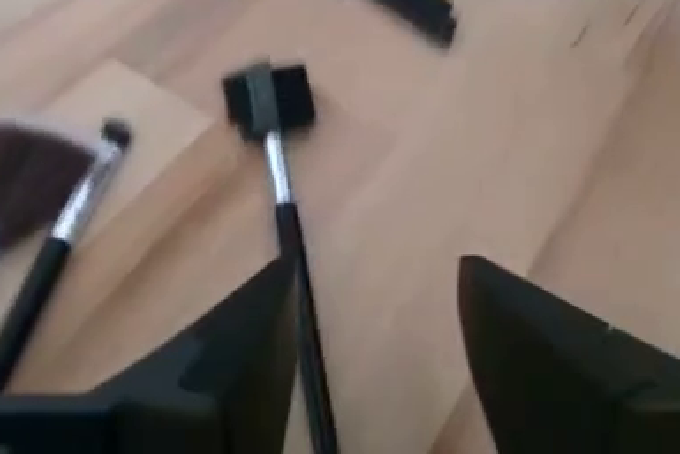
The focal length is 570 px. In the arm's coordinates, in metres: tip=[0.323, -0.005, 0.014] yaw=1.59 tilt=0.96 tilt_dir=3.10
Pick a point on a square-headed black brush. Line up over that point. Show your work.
Square-headed black brush: pixel (269, 98)
Going straight down, the gripper lands at: (367, 337)
Error right in the image ≈ -0.027 m
Error up in the image ≈ 0.066 m
Image right, in the arm's axes = (cos(yaw), sin(yaw)) = (cos(1.59), sin(1.59)) = (-0.019, 1.000)
Image up, in the arm's axes = (-sin(yaw), cos(yaw)) = (-1.000, -0.019)
Move = error right × image right + error up × image up = -0.027 × (-0.019, 1.000) + 0.066 × (-1.000, -0.019) = (-0.065, -0.028) m
New position = tip + move = (0.323, -0.005) + (-0.065, -0.028) = (0.258, -0.033) m
Distance to move = √((-0.065)² + (-0.028)²) = 0.071 m
Lined up to begin with (within 0.02 m)? 0.071 ≥ 0.02, so no
